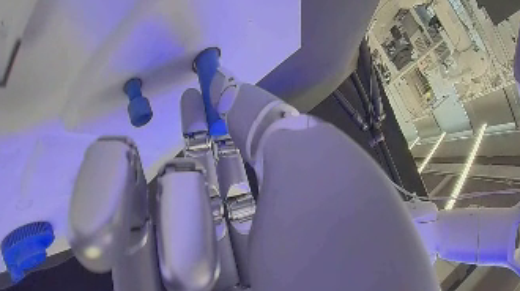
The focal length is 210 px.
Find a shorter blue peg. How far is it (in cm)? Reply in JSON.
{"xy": [137, 103], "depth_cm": 10.0}
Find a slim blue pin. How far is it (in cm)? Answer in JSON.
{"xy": [205, 84], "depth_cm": 12.7}
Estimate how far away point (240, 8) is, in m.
0.12
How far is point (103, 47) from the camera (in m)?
0.07
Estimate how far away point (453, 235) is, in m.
0.33
